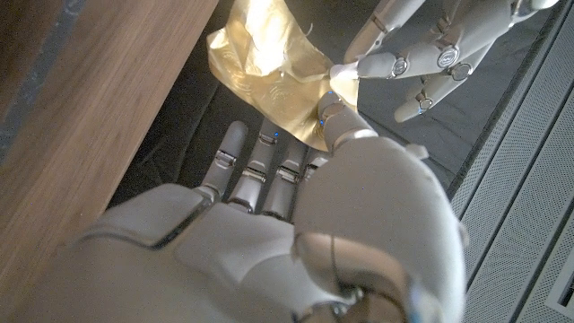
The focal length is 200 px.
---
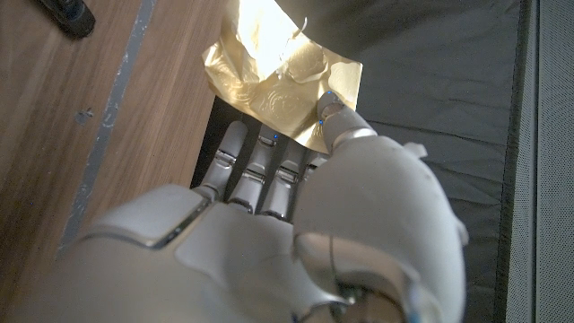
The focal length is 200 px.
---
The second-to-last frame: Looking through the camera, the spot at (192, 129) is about 51.7 cm away.
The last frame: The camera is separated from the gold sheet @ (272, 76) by 13.0 cm.
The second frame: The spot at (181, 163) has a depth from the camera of 45.4 cm.
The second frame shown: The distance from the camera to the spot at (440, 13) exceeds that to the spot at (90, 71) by 37.4 cm.
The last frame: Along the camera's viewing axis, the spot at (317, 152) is 13.3 cm out.
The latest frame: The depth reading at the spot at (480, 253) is 53.7 cm.
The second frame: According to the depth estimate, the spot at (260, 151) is 13.1 cm from the camera.
